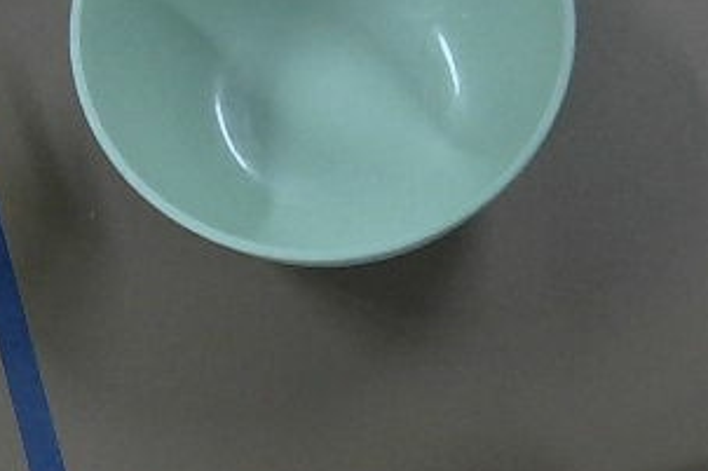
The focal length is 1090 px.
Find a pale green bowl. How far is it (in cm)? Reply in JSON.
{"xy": [322, 31], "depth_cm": 34.3}
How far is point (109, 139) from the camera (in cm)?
28.2
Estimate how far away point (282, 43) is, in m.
0.343
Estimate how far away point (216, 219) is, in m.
0.298
